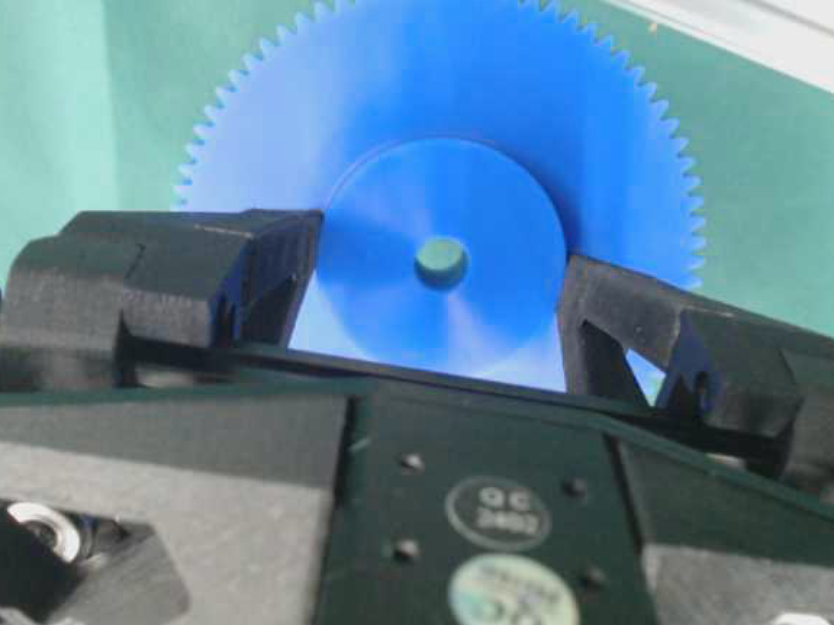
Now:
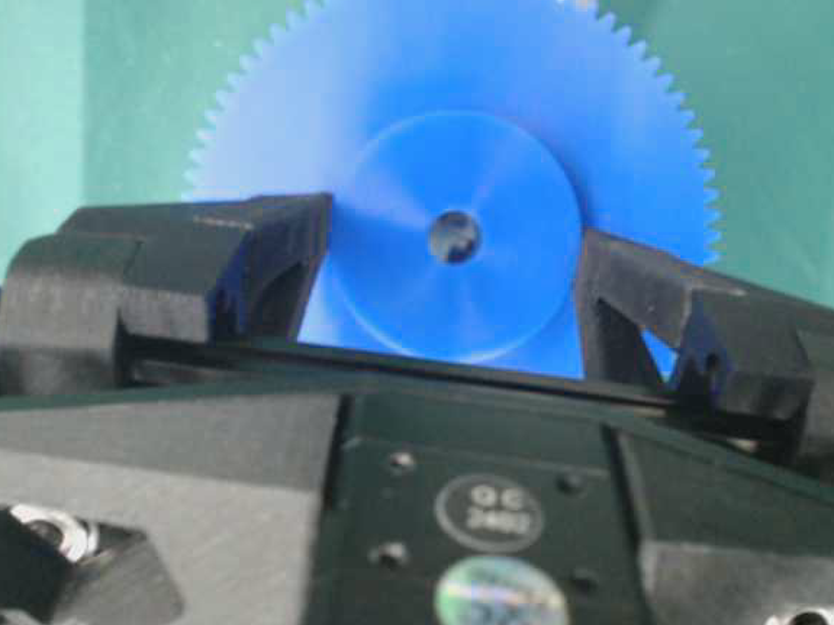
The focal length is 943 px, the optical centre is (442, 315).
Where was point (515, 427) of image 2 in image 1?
moved
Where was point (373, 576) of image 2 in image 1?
on the gripper
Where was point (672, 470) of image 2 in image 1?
moved
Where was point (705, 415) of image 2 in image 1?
on the gripper
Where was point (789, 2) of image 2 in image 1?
out of view
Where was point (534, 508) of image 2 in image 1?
moved
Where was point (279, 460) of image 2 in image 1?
moved
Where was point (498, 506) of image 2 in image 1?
moved
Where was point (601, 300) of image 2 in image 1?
moved
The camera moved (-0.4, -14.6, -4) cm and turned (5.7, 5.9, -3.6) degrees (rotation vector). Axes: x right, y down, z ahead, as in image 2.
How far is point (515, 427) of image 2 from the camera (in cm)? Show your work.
In image 1: it moved, so can't triangulate
Depth ≈ 9.6 cm
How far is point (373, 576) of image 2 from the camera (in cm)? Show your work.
In image 1: it moves with the camera, so can't triangulate
Depth ≈ 7.5 cm
